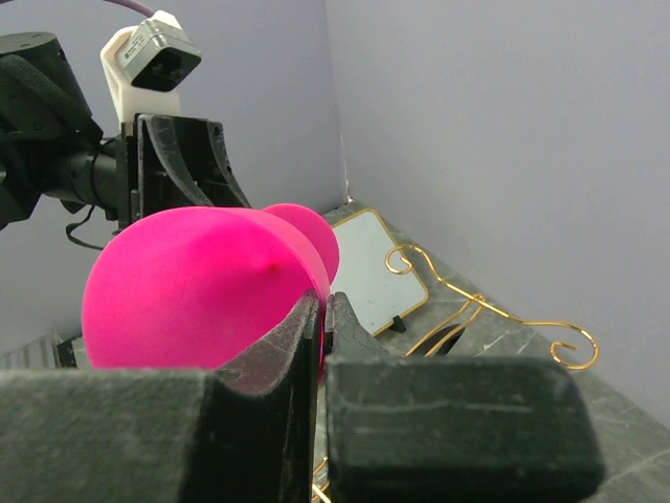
Camera-wise, pixel x=47, y=248 or pixel x=653, y=451, which is closer?
Pixel x=653, y=451

Tell me how far into the scene pixel x=501, y=483 sits, measured from the camera.
2.9 cm

Estimate depth: pixel x=382, y=288.
75.6 cm

